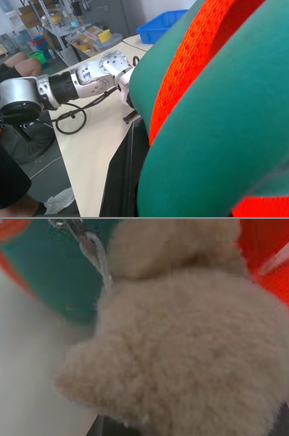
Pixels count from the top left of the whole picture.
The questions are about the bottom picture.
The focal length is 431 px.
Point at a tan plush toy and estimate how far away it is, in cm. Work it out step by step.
Location: (201, 363)
Edge pixels: (64, 361), (276, 414)
Span in the image = sqrt((276 - 64)**2 + (414 - 361)**2) = 219 px
Actual span ~ 3.6 cm
Distance = focal length * actual span / span in the image = 431 * 3.6 / 219 = 7.1 cm
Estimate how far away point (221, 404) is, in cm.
6.6
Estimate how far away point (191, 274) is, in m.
0.080
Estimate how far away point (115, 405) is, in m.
0.067
